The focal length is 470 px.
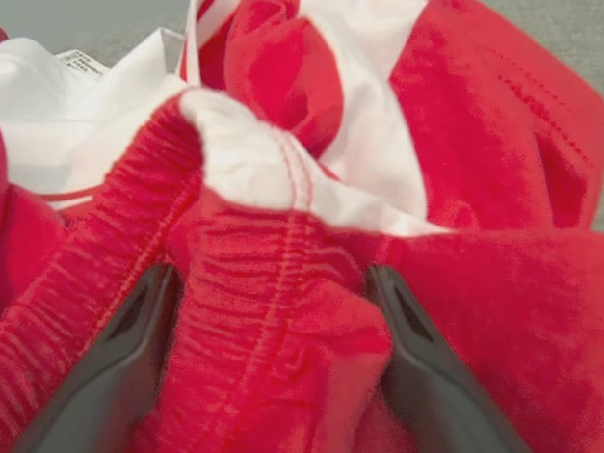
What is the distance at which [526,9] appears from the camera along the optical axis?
0.176 metres

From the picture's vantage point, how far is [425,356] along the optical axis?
3.20 inches

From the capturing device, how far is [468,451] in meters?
0.067

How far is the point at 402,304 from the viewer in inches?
3.68

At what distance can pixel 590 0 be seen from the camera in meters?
0.174

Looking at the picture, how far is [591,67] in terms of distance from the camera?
0.155 m

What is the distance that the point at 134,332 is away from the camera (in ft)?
0.270
